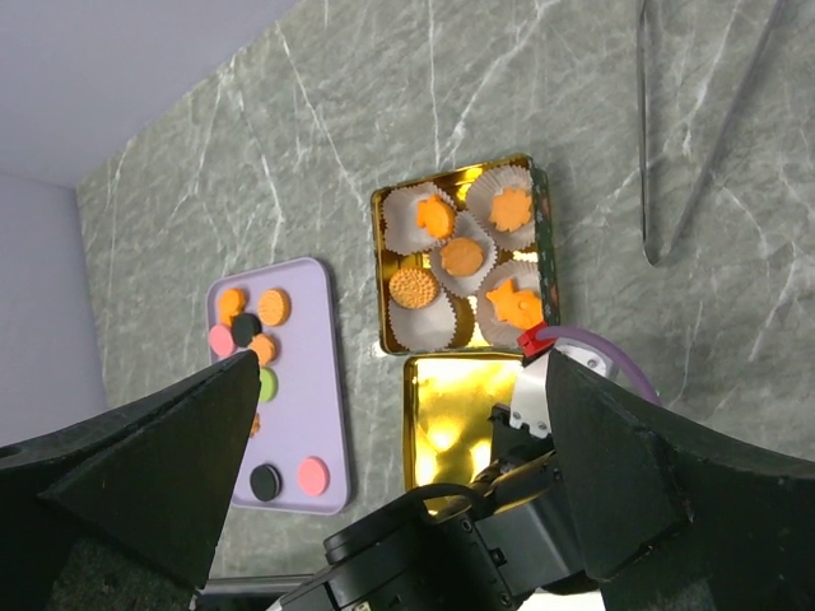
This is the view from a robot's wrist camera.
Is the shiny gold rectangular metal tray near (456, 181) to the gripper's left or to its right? right
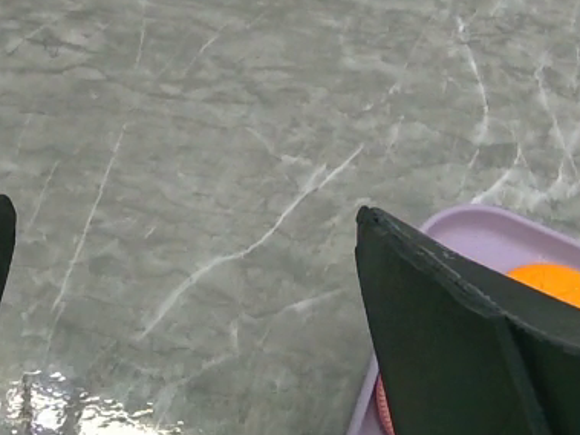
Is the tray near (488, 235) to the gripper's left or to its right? right
